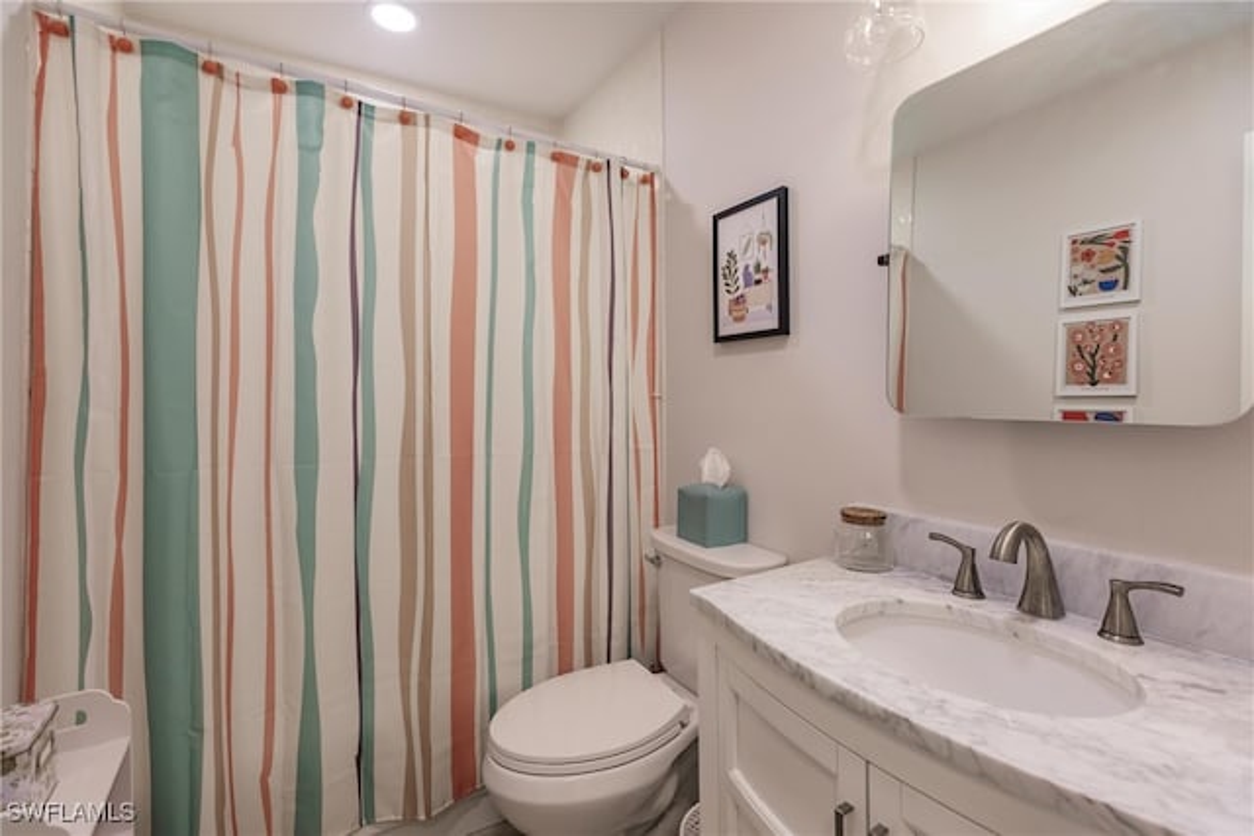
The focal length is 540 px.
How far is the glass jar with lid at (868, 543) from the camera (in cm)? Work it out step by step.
Edge pixels: (865, 505), (865, 572)
True size ≈ 13.6 cm
Size in pixels = 572 − 505 = 67 px
Distance from the camera = focal length × true size / size in pixels = 540 × 13.6 / 67 = 109.6 cm
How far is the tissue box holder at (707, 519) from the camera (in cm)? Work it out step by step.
Edge pixels: (676, 515), (748, 515)
True size ≈ 19.4 cm
Size in pixels = 748 − 676 = 72 px
Distance from the camera = focal length × true size / size in pixels = 540 × 19.4 / 72 = 145.5 cm
